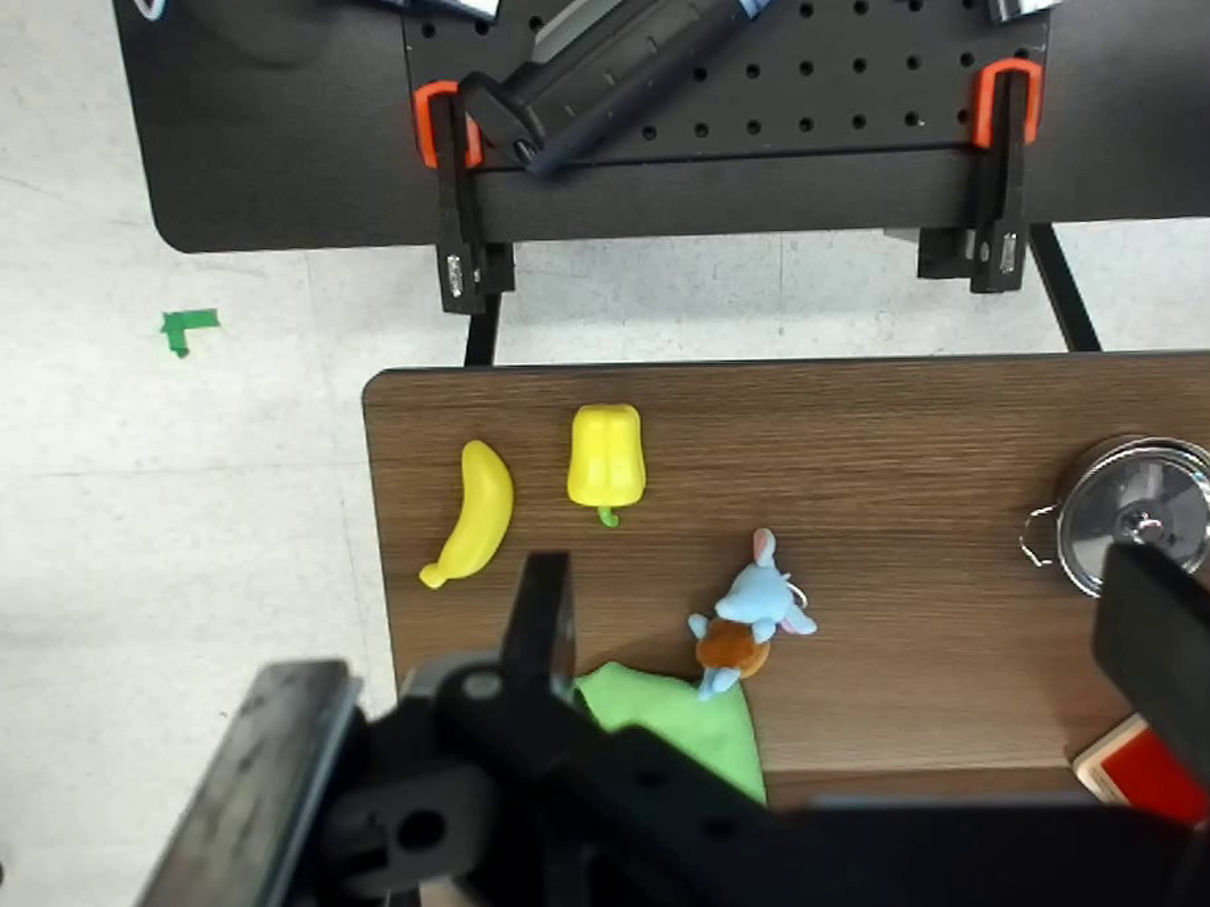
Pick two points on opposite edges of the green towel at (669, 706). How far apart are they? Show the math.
Real size ≈ 12.0 cm
Edges: (595, 671), (755, 748)
Size in pixels = √((755 − 595)² + (748 − 671)²) = 178 px
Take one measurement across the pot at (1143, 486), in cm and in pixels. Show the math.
Real size ≈ 10.4 cm
Edges: (1069, 577), (1205, 450)
Size in pixels = √((1205 − 1069)² + (577 − 450)²) = 186 px
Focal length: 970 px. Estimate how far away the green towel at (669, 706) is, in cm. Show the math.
Depth = focal length × real size ÷ size in pixels = 970 × 12.0 ÷ 178 = 65.4 cm
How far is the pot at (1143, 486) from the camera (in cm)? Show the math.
Depth = focal length × real size ÷ size in pixels = 970 × 10.4 ÷ 186 = 54.2 cm
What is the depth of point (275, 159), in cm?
48.9
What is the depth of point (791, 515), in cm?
59.9
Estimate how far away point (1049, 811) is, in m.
0.100
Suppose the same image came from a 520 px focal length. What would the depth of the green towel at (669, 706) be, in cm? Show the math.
Depth = focal length × real size ÷ size in pixels = 520 × 12.0 ÷ 178 = 35.1 cm
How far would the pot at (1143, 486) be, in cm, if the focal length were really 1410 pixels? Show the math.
Depth = focal length × real size ÷ size in pixels = 1410 × 10.4 ÷ 186 = 78.8 cm
